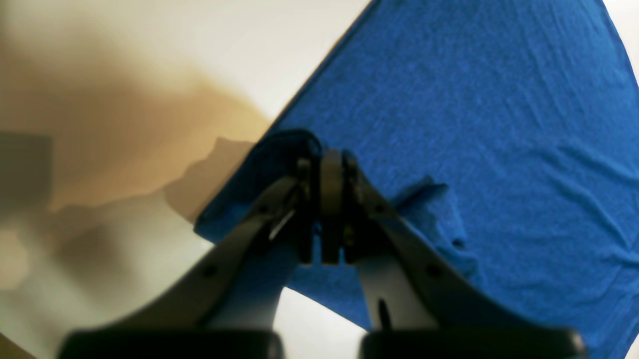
Let me check the distance from pixel (53,186) to pixel (74,46). I need it in mm.
60
Can you measure pixel (442,319) to pixel (167,81), in mm?
141
Which object has the greater depth, pixel (442,319) or pixel (53,186)?
pixel (53,186)
the depth at pixel (54,116), in mm?
111
